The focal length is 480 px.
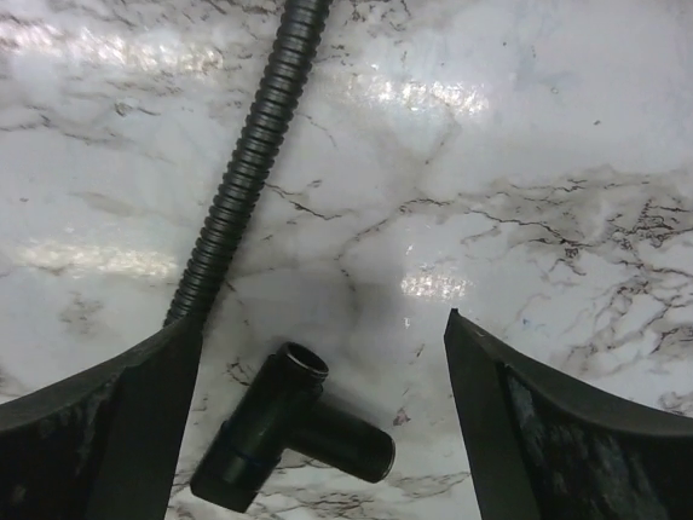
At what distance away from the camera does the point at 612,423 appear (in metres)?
0.067

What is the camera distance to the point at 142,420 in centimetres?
10.5

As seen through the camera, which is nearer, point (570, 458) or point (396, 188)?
point (570, 458)

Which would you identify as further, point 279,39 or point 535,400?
point 279,39

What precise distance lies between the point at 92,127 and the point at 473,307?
15.1 cm

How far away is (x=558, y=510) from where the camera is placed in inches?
2.89

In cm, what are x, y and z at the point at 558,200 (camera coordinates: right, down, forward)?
(8.1, -2.3, 18.2)

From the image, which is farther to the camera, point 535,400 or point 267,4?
point 267,4

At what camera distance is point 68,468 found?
77mm

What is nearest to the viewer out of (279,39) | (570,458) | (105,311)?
(570,458)

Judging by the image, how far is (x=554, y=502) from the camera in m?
0.075

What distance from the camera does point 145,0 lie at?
0.476 feet

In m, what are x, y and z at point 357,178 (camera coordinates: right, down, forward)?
(0.004, -0.029, 0.169)

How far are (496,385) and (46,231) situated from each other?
0.493 ft

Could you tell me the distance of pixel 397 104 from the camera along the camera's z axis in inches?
6.45

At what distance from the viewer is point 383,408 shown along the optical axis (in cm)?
19.5

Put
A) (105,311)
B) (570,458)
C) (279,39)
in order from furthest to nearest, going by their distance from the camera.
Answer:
(105,311) → (279,39) → (570,458)

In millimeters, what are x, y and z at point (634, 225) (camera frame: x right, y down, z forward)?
(115, -14, 189)

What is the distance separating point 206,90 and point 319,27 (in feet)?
0.136

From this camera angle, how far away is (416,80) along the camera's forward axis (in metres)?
0.163

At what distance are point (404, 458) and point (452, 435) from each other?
2.3 centimetres

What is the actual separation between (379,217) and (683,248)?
12.9 centimetres

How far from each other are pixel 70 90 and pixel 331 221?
9.4 centimetres
